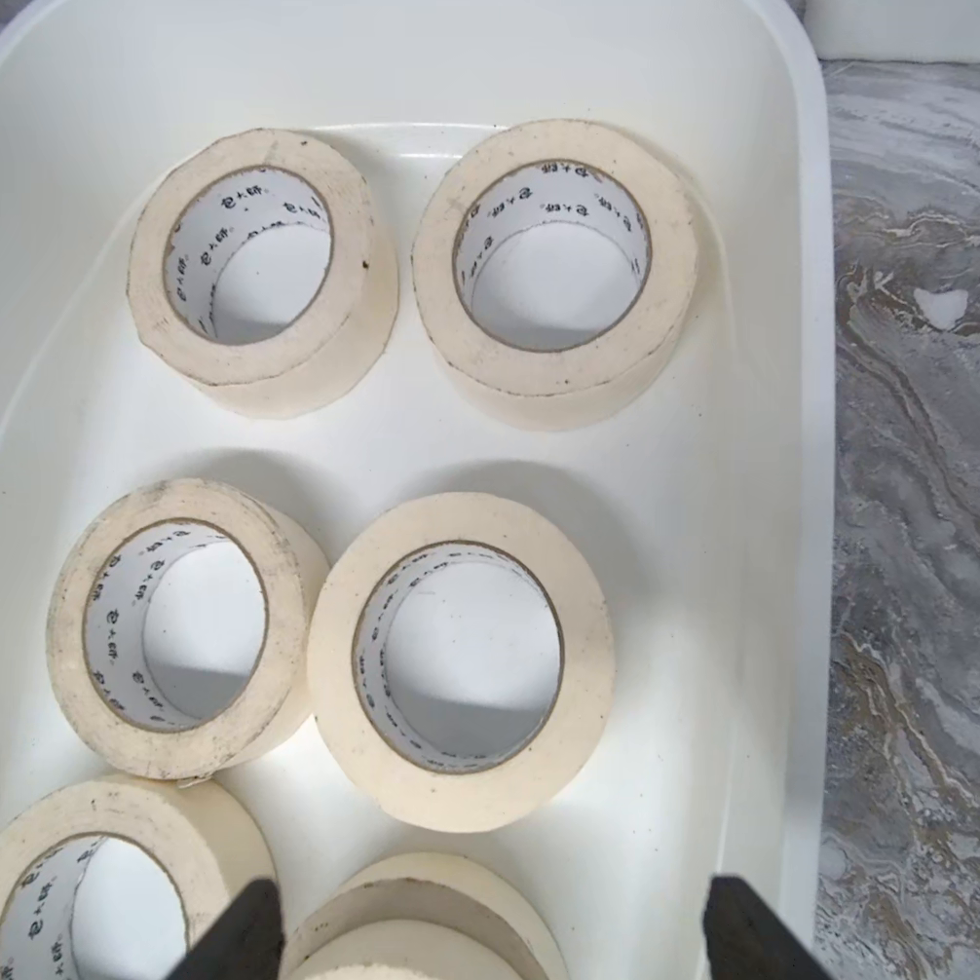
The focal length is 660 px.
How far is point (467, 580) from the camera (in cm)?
28.7
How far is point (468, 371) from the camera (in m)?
0.266
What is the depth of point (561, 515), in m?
0.286
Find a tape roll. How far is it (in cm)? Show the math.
Location: (267, 179)
Edges: (159, 188), (380, 353)
Size in the image = √((380 - 159)² + (353 - 188)²) = 276 px
True size ≈ 12.8 cm
Distance from the camera = focal length · true size / size in the image = 660 · 12.8 / 276 = 30.6 cm
